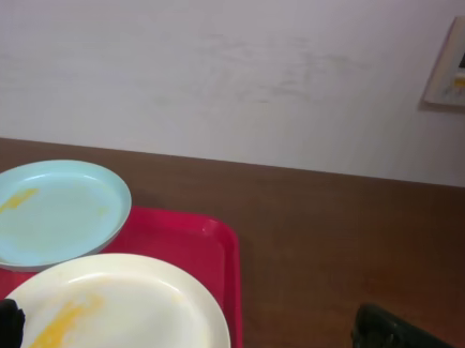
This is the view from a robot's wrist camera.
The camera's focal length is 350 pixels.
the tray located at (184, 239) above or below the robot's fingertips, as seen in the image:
Above
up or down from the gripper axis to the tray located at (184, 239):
Down
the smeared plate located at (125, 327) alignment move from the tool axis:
Left by 5.1cm, down by 15.5cm
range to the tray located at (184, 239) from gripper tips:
31.9cm
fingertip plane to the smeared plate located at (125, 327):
14.7cm
